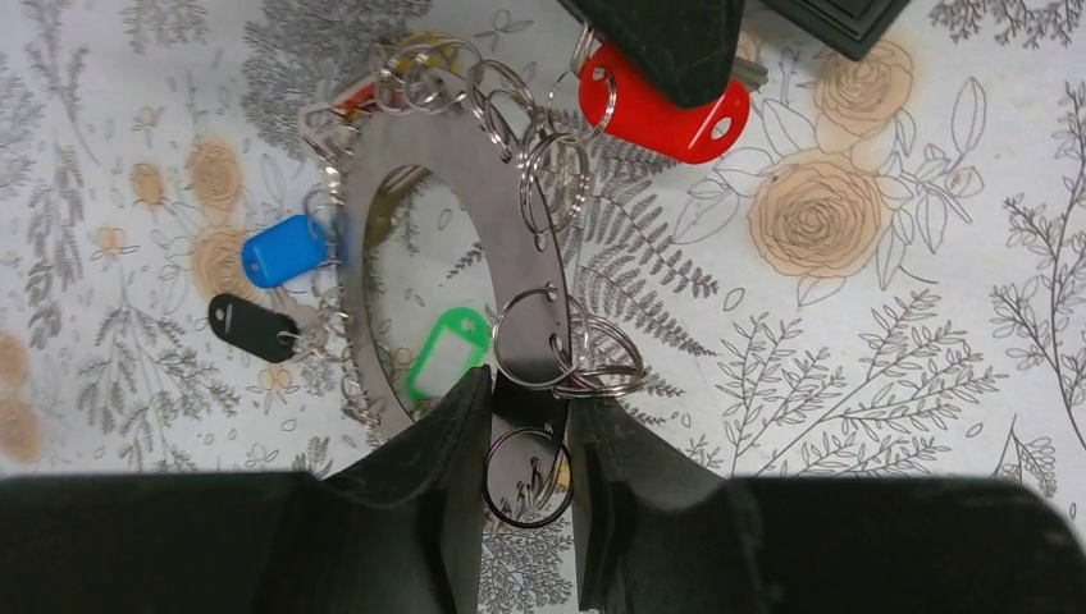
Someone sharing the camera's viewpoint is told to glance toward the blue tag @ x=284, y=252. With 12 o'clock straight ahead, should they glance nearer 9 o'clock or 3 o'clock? 9 o'clock.
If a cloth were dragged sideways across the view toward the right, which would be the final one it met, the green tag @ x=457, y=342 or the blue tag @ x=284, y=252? The green tag.
